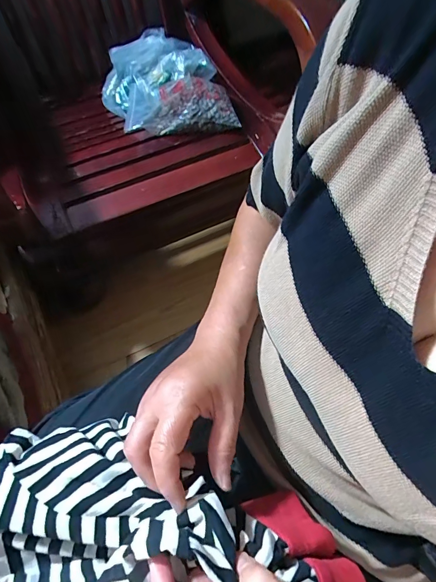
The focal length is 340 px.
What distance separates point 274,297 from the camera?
275mm

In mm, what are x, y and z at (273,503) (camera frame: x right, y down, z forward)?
(51, 194, 313)

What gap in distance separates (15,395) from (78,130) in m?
0.598

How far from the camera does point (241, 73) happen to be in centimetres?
91.4

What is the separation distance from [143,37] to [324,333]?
825mm

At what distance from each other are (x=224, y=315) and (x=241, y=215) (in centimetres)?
14.2

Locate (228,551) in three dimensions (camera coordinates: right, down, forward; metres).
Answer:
(0.007, 0.173, 0.227)

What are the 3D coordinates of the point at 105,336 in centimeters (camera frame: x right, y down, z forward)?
(-27.7, 11.3, 84.4)

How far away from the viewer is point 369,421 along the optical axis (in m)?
0.218

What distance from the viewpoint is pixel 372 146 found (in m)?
0.201

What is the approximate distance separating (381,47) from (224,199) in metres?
0.602

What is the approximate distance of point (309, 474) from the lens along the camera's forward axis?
0.305 m

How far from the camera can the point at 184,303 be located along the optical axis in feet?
3.018

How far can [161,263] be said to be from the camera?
0.940 meters

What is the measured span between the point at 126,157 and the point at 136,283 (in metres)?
0.327

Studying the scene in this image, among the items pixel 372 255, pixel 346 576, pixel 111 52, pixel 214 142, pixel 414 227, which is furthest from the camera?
pixel 111 52

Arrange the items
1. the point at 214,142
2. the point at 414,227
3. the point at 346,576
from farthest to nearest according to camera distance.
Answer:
the point at 214,142 > the point at 346,576 > the point at 414,227

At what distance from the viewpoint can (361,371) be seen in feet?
0.713

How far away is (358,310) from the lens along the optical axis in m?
0.217

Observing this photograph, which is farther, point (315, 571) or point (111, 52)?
point (111, 52)

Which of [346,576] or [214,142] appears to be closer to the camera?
[346,576]

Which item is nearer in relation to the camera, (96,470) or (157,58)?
(96,470)

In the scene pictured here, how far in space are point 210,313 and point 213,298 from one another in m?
0.022
